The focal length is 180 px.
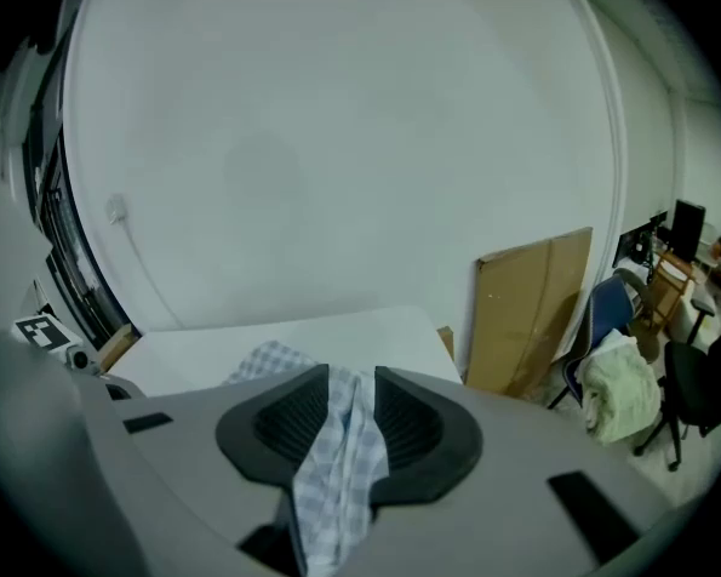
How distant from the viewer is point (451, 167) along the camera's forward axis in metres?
0.337

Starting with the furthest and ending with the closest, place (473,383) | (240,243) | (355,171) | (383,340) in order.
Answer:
(473,383), (240,243), (355,171), (383,340)

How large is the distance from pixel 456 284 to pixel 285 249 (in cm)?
46.5

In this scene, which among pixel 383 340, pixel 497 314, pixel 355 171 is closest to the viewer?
pixel 383 340

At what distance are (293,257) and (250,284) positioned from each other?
0.511ft

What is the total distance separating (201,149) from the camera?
26.9cm

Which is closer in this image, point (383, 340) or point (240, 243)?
point (383, 340)

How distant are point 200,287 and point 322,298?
39.0cm

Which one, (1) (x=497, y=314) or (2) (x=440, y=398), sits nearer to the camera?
(2) (x=440, y=398)

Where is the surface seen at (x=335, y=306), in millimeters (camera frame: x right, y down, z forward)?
(-69, 48, 493)

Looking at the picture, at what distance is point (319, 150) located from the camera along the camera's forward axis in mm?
311

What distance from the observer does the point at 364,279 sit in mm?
462

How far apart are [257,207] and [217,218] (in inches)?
4.66

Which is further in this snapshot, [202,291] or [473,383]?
[473,383]

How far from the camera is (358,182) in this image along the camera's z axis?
34.9cm

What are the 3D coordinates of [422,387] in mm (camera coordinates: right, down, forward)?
(29, 46, 78)

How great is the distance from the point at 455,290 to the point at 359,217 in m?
0.338

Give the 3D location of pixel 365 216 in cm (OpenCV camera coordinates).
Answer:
(1.1, -16.0, 38.7)

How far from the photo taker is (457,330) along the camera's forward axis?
568 mm

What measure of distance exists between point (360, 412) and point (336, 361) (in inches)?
5.23

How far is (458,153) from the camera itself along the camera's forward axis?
1.049 feet

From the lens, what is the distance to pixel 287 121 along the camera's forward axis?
27.1cm

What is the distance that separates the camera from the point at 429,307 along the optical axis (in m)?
0.519
